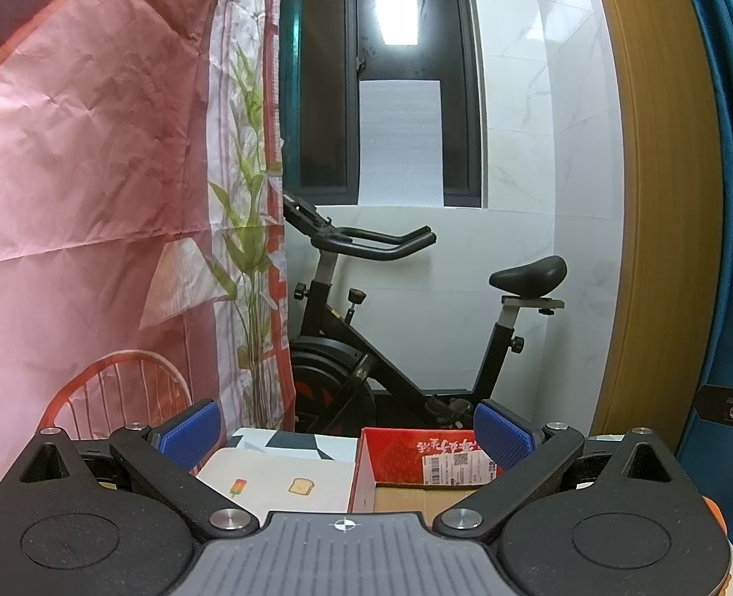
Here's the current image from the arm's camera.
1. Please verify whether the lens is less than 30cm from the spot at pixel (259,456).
No.
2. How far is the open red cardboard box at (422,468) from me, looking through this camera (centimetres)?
Its depth is about 61.4cm.
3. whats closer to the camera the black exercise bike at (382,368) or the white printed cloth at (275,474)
The white printed cloth is in front.
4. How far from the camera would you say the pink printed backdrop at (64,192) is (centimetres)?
Roughly 32.1cm.
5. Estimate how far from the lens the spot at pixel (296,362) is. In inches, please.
Close to 47.7in.
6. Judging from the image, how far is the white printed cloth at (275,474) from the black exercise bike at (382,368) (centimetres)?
Looks like 59.5cm.
